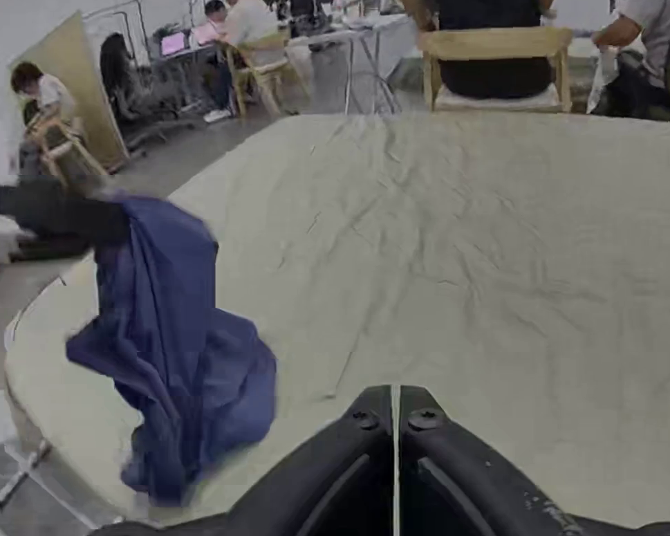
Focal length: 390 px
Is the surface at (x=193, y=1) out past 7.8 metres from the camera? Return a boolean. false
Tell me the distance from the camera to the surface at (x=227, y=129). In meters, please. 3.27 metres
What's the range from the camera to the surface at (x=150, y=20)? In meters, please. 4.01 metres
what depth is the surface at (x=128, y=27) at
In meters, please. 3.51 metres
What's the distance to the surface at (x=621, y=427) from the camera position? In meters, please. 0.30 metres
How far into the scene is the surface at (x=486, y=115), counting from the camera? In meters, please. 0.97 metres
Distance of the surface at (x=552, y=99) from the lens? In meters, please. 1.13 metres
